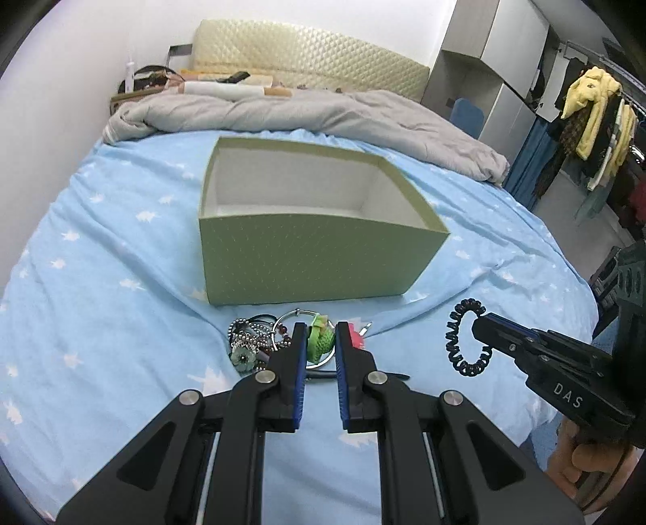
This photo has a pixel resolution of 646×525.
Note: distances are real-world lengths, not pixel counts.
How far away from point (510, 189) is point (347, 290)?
8.517ft

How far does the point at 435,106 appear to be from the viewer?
162.6 cm

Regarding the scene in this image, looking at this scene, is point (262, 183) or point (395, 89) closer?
point (262, 183)

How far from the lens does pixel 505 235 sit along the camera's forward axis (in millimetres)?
524

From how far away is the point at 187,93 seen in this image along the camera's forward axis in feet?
1.879

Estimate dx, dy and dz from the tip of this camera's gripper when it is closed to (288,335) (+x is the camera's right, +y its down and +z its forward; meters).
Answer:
(-0.030, 0.031, 0.098)

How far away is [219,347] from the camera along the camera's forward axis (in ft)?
0.658

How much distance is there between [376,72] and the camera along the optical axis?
1356 millimetres

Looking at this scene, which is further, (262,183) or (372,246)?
(262,183)

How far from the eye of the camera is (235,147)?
0.909ft

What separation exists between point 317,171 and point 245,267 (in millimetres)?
199

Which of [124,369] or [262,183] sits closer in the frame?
[124,369]

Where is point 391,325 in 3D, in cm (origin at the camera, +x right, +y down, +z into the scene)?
(7.9, 6.5, 25.9)

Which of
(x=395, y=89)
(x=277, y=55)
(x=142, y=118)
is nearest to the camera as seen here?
(x=142, y=118)

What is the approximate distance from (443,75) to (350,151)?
2.042m

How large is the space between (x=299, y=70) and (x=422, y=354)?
1758 mm

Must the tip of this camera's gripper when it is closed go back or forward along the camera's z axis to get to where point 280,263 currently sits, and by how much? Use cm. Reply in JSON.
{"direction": "forward", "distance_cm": 8.0}

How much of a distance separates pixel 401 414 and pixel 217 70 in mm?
1805

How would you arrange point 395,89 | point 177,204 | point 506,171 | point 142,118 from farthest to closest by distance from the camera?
point 395,89 > point 506,171 > point 142,118 > point 177,204

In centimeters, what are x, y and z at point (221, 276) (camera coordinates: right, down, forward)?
(-8.4, 0.9, 20.1)

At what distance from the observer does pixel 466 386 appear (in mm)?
222

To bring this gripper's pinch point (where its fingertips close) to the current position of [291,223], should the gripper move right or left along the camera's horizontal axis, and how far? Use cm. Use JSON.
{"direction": "left", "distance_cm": 2.1}

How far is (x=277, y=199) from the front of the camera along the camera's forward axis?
1.162 ft

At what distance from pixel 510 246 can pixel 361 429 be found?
65.4 centimetres

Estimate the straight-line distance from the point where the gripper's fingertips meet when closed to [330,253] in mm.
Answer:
100

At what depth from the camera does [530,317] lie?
13.12 inches

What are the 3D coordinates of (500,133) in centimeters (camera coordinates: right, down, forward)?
(152.2, -111.4, 145.7)
